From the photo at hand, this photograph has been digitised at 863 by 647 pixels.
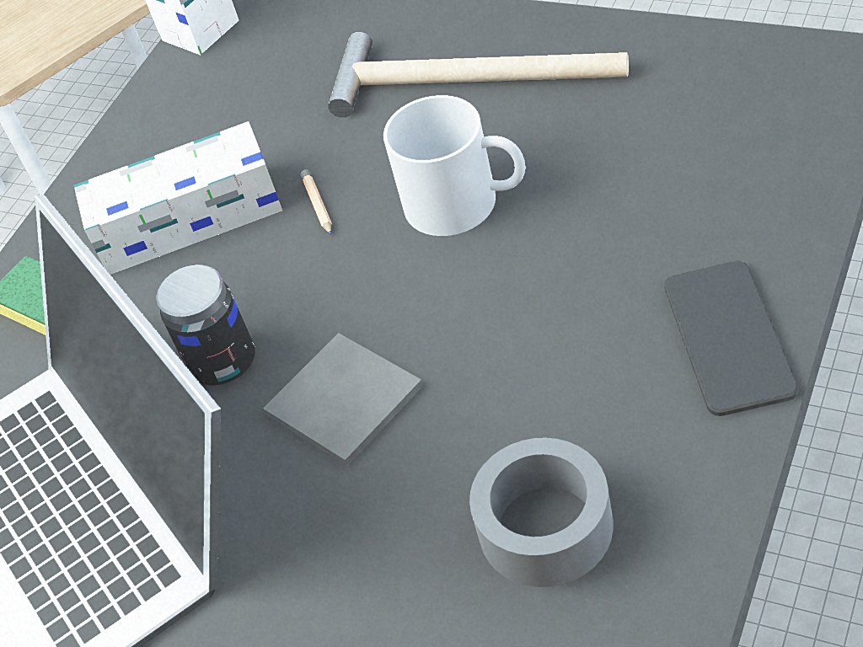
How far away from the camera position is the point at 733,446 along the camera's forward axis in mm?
1144

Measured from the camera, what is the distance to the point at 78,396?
126.9 centimetres

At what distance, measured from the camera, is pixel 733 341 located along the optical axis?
120.2 cm

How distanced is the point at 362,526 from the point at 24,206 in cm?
179.5

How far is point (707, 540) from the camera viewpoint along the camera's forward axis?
109.3 centimetres

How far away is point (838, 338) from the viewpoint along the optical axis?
218.4 centimetres

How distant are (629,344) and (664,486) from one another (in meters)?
0.151

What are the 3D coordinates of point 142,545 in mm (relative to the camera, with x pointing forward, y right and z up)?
(1172, -241, -185)

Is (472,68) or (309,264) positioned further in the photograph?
(472,68)

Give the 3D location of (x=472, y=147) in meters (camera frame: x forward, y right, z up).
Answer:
(1.297, 0.038, 0.162)

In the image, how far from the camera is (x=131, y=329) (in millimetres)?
1102

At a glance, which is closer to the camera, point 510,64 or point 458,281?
point 458,281

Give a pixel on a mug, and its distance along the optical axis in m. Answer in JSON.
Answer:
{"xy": [449, 179], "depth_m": 1.304}

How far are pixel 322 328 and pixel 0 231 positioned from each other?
5.223 feet

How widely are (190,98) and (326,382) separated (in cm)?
47.3

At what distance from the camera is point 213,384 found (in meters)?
1.280

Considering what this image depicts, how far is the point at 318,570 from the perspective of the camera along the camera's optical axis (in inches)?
44.87

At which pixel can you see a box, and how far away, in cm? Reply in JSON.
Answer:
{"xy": [176, 198], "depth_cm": 136.8}

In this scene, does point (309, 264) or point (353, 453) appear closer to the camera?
point (353, 453)
